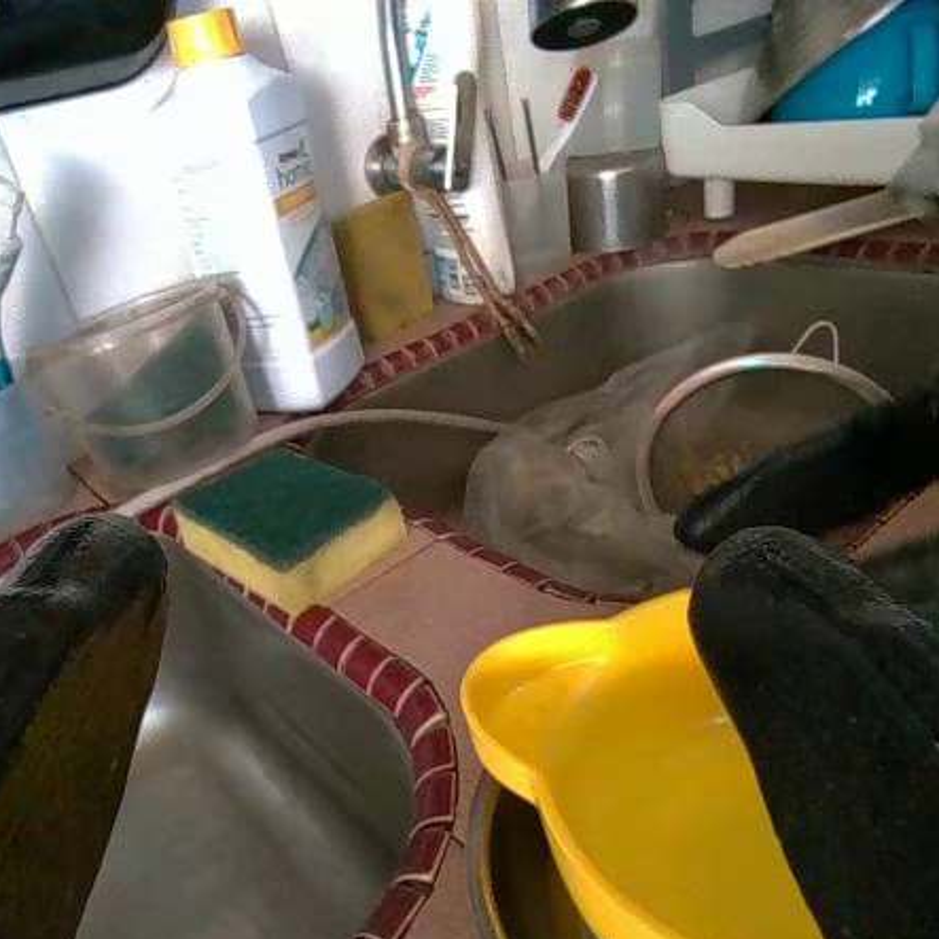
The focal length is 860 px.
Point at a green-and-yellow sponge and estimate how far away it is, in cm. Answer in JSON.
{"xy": [291, 524], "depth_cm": 37.6}
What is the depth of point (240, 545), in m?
0.373
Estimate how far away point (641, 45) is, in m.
0.669
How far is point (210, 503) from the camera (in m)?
0.403
